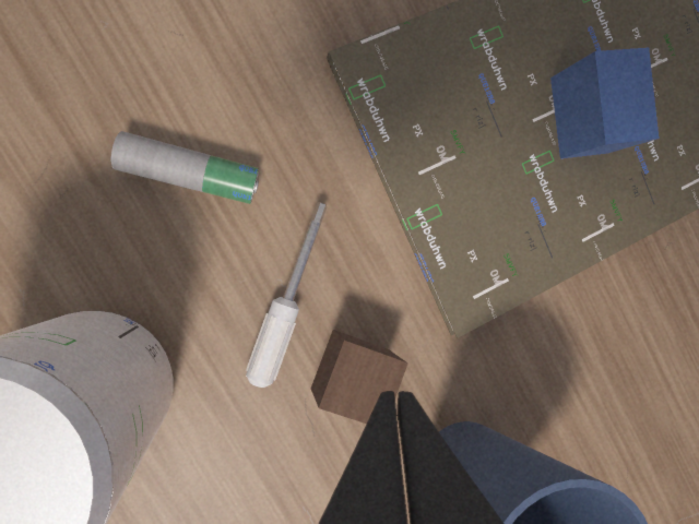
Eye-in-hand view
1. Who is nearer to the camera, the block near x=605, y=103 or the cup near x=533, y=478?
cup
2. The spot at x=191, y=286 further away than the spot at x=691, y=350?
No
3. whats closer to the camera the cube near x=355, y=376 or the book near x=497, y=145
cube
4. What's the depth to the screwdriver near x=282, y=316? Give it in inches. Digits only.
9.3
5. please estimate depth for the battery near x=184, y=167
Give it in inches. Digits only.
8.7
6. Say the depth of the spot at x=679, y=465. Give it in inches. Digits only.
11.8
